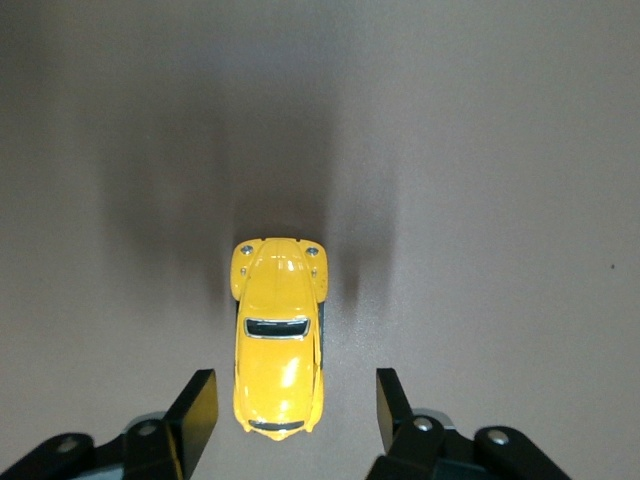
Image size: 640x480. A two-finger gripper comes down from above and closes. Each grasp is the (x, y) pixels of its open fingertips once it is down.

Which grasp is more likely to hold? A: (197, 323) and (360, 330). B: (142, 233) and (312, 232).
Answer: A

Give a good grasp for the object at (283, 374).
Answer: [[218, 331], [338, 330]]

